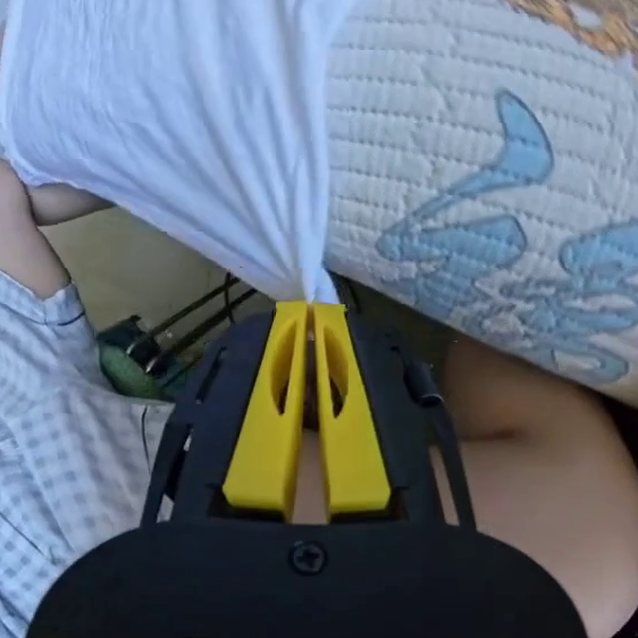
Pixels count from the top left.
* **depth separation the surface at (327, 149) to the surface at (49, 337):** 13.8cm.
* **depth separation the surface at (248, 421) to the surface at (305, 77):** 3.5cm.
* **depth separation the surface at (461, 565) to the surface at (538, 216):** 5.4cm.
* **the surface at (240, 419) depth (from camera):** 7.5cm.
